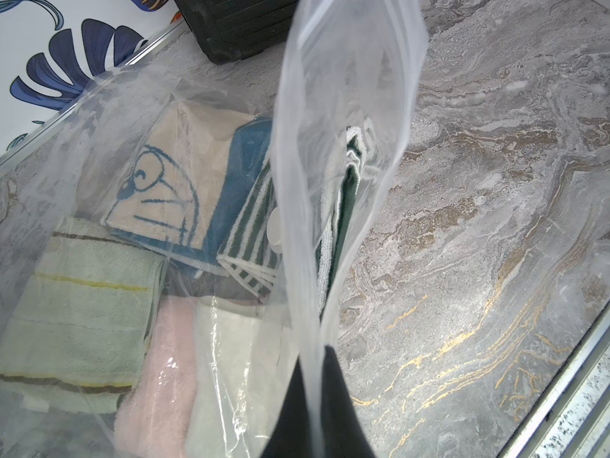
From this vantage point, how far off is pixel (413, 344)? No need to be exact. The distance between the lens and pixel (413, 344) is 304 mm.
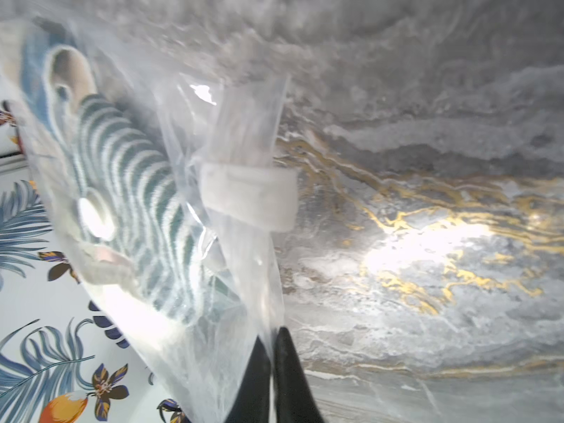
From this vantage point, how far off is pixel (407, 207)? No need to be exact. The distance between the lens and pixel (407, 207) is 107 mm.
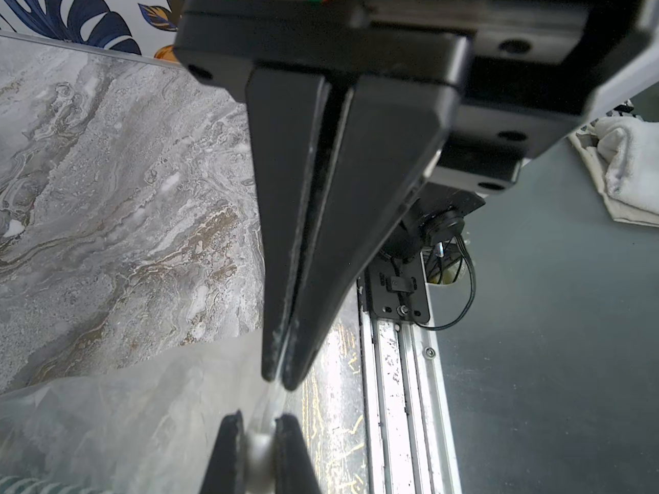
From this vantage point, how far off is pixel (24, 360)? No need to be exact. The distance between the lens and pixel (24, 360) is 273 mm.
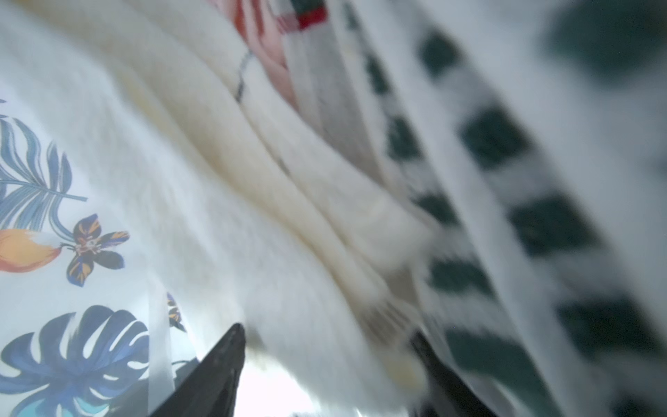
From this vantage point, how far off is pixel (59, 235)? No need to be exact. The distance between the lens and pixel (59, 235) is 412 mm.
